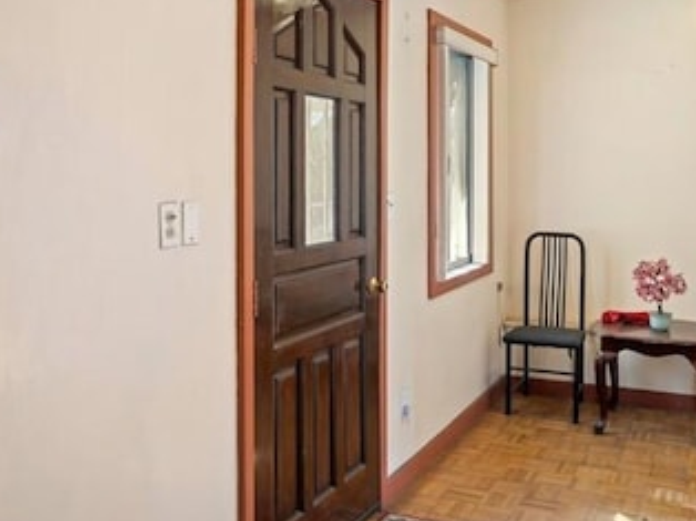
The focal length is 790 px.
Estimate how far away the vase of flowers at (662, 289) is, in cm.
416.8
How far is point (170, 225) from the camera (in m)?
1.943
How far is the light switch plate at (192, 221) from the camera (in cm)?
202.1
